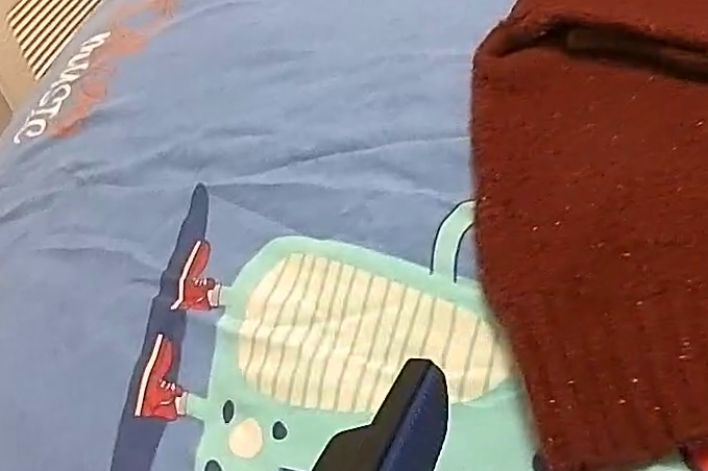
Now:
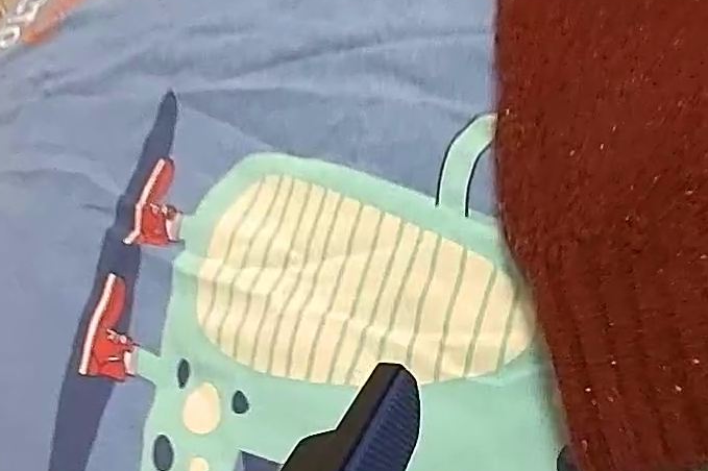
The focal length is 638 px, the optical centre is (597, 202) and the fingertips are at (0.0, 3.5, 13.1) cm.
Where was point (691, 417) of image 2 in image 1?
[633, 422]
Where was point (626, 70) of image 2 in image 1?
[574, 161]
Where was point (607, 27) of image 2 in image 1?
[560, 127]
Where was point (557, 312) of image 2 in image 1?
[527, 346]
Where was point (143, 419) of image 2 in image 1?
[194, 449]
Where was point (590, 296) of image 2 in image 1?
[551, 334]
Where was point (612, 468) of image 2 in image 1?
[573, 458]
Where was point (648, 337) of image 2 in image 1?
[597, 363]
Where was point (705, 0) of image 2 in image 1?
[639, 99]
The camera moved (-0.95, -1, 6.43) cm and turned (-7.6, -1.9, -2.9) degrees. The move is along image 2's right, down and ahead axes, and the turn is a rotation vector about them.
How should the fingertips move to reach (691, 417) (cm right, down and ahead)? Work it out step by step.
Match in image 1: (633, 422)
Lens distortion: small
Without the rotation = (633, 422) rotated by (7.6, 1.9, 2.9) degrees = (644, 333)
Disparity in y = 333 - 417 = -84 px
Pixels from centre = 333 - 202 = 131 px
Depth = (focal length × move down - pixels from centre × move ahead) / disparity = (638 × (-1) - 131 × 6.43) / (-84) = (-638 - 842.33) / (-84) = -1480.33 / (-84) = 17.6 cm
Right of the camera ≈ 2.7 cm
Down from the camera ≈ 6.2 cm
From the fingertips = (right, down, depth) - fingertips = (2.7, 6.2, 17.6) - (0.0, 3.5, 13.1) = (2.7, 2.7, 4.5) cm
Between the fingers? no
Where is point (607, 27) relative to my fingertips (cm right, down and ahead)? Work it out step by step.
Match in image 1: (560, 127)
Lens distortion: small
Without the rotation = (560, 127) rotated by (7.6, 1.9, 2.9) degrees = (587, 38)
Disparity in x = 587 - 607 = -20 px
Pixels from centre = 587 - 597 = -10 px
Depth = (focal length × move right - pixels from centre × move ahead) / disparity = (638 × (-0.95) - (-10) × 6.43) / (-20) = (-606.1 - (-64.3)) / (-20) = -541.8 / (-20) = 27.1 cm
Right of the camera ≈ 0.4 cm
Down from the camera ≈ -7.6 cm
From the fingertips = (right, down, depth) - fingertips = (0.4, -7.6, 27.1) - (0.0, 3.5, 13.1) = (0.4, -11.1, 14.0) cm
Between the fingers? no
